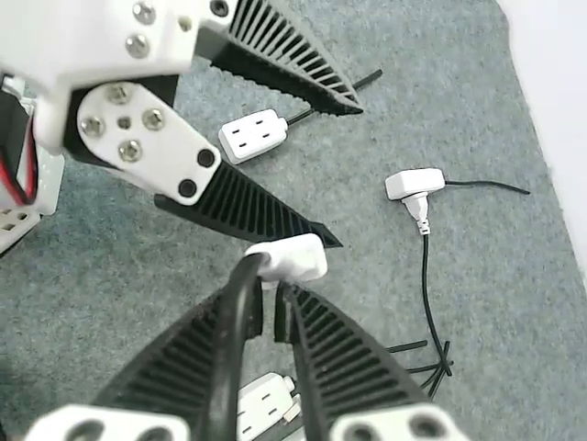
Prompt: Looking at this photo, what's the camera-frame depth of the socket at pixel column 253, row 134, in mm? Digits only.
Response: 328

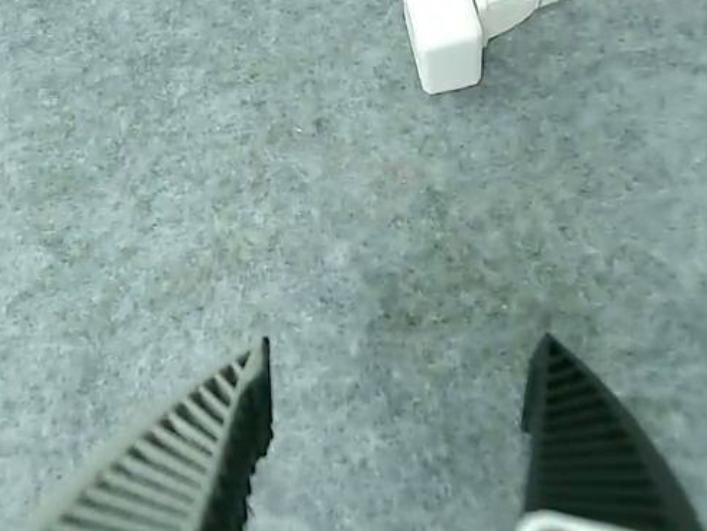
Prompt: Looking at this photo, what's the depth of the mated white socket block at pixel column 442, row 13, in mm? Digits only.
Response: 211

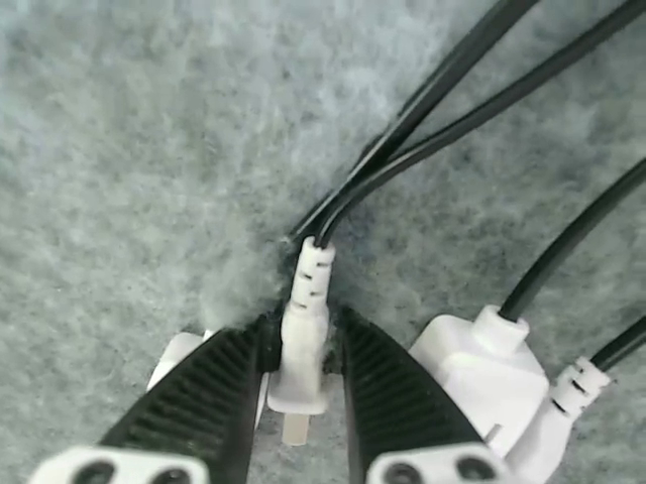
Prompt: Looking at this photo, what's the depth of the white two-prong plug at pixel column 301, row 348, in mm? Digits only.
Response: 106

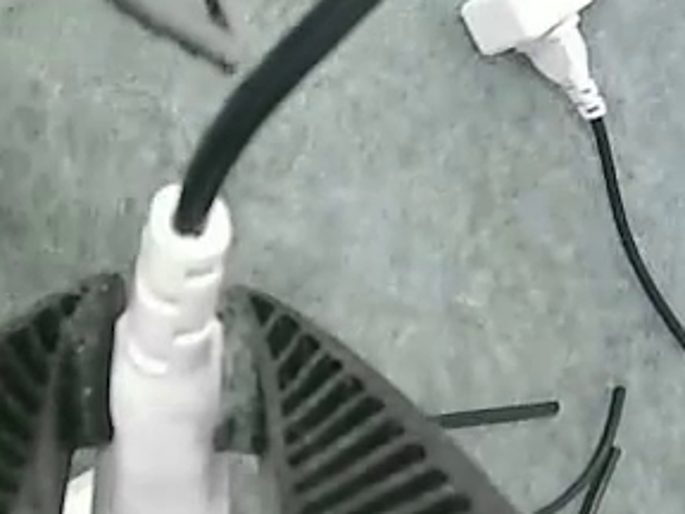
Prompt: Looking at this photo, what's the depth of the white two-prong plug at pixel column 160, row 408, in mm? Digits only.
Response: 108

